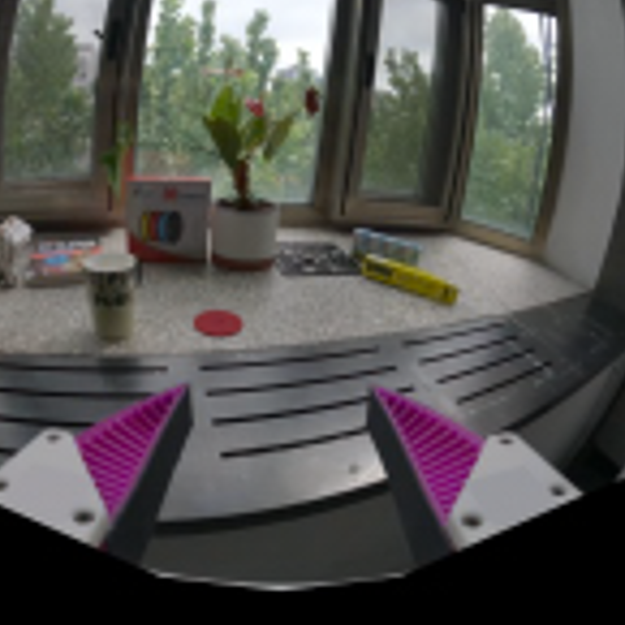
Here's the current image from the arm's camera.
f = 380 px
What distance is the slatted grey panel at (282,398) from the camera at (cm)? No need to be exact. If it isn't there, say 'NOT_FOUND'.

54

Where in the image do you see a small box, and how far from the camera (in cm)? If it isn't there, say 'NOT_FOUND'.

(174,213), 84cm

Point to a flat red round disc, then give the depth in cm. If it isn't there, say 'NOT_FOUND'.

(217,321), 69cm

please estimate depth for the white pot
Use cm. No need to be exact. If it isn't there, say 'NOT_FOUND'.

85

